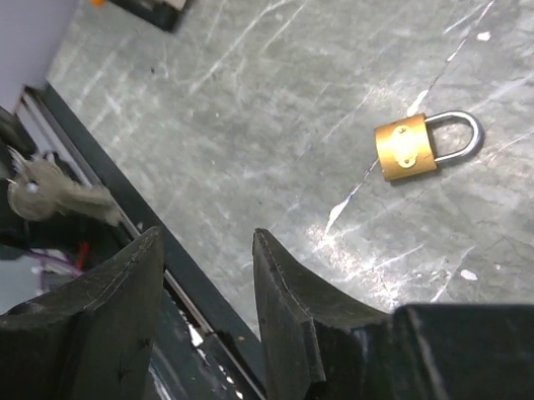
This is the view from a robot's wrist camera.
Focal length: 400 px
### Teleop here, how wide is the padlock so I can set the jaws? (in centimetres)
3.4 centimeters.

